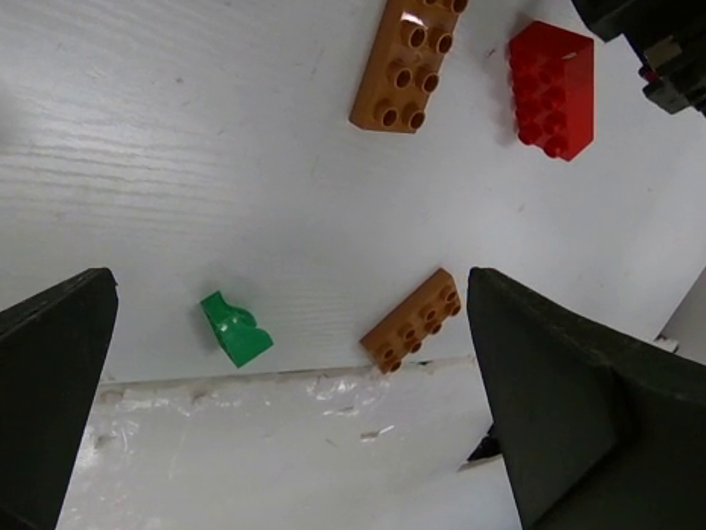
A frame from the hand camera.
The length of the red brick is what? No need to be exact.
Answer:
about 7 centimeters
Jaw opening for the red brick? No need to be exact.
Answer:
about 4 centimeters
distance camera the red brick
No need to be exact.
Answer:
about 27 centimeters
